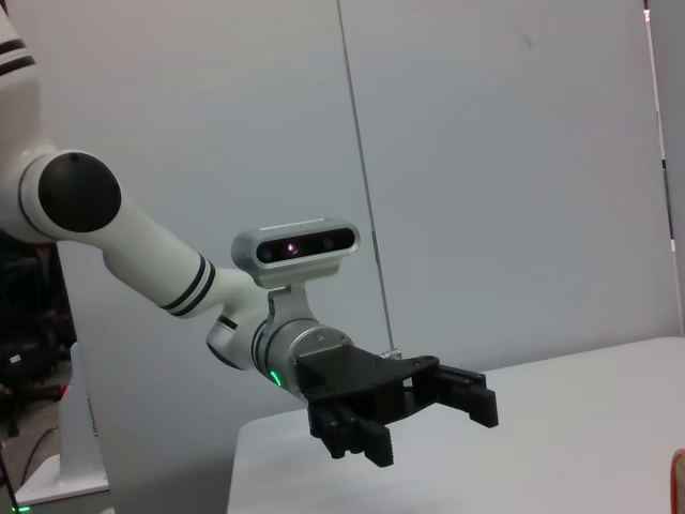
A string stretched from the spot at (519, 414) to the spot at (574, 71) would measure 45.6 cm.
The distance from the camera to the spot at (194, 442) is 87.0 cm.
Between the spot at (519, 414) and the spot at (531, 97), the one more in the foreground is the spot at (519, 414).
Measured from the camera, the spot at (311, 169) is 84.5 cm away.
